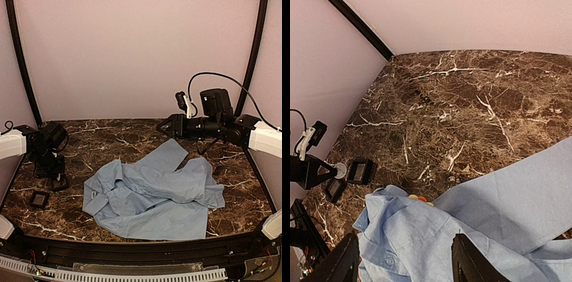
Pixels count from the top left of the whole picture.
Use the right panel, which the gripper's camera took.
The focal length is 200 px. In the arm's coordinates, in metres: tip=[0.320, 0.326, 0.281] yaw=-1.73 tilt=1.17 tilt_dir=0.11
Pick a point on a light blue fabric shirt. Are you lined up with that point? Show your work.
Light blue fabric shirt: pixel (517, 205)
Going straight down, the gripper lands at: (493, 255)
Error right in the image ≈ 0.054 m
Error up in the image ≈ 0.073 m
Image right, in the arm's axes = (cos(yaw), sin(yaw)) = (cos(-1.73), sin(-1.73)) = (-0.159, -0.987)
Image up, in the arm's axes = (-sin(yaw), cos(yaw)) = (0.987, -0.159)
Move = error right × image right + error up × image up = 0.054 × (-0.159, -0.987) + 0.073 × (0.987, -0.159) = (0.063, -0.065) m
New position = tip + move = (0.320, 0.326) + (0.063, -0.065) = (0.383, 0.261) m
Distance to move = √(0.063² + (-0.065)²) = 0.091 m
Lined up (within 0.02 m)? 0.091 ≥ 0.02, so no
